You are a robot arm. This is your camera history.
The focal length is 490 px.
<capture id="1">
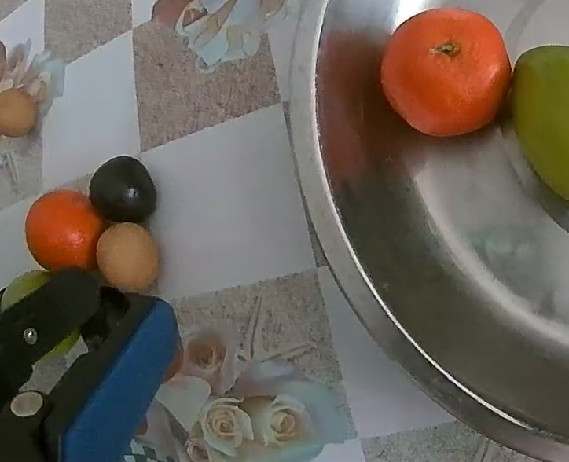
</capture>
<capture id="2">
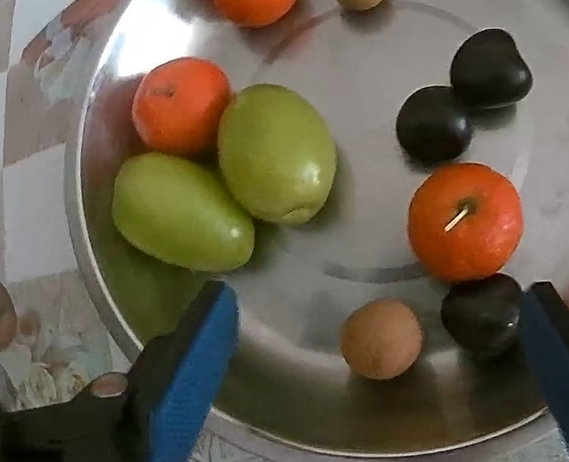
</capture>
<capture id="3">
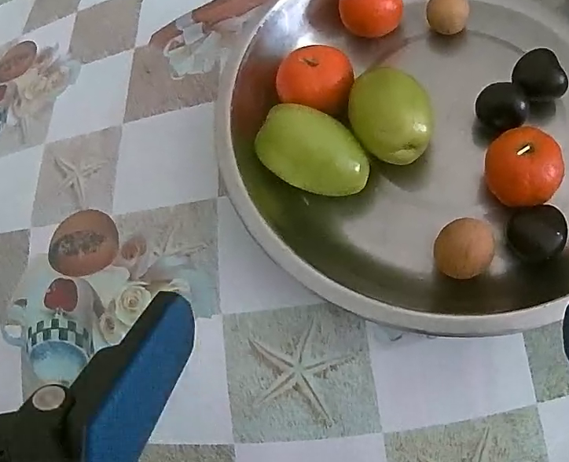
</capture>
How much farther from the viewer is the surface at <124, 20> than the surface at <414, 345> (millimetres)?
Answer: About 120 millimetres
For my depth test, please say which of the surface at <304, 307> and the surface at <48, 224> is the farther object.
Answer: The surface at <48, 224>
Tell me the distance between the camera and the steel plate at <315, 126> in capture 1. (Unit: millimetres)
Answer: About 131 millimetres
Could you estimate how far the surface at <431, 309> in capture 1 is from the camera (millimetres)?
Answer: About 126 millimetres
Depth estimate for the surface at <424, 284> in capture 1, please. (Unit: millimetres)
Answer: About 131 millimetres
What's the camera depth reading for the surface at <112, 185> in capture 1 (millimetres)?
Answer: About 173 millimetres
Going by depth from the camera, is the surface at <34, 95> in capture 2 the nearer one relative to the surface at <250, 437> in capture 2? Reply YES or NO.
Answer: NO
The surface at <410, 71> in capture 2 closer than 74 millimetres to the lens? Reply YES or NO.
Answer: NO
